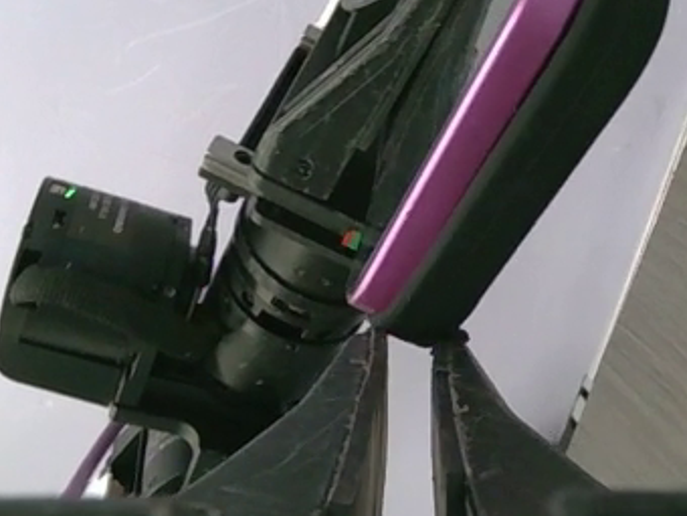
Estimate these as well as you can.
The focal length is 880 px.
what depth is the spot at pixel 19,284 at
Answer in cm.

It's roughly 30.5 centimeters from the lens.

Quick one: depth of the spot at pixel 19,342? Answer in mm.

The depth is 313 millimeters.

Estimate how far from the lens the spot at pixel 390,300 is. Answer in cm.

Close to 14.0 centimeters.

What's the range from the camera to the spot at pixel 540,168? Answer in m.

The spot at pixel 540,168 sits about 0.121 meters away.

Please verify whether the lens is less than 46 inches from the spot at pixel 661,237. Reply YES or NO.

YES.

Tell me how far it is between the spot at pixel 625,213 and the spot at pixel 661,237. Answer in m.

The distance is about 0.101 meters.

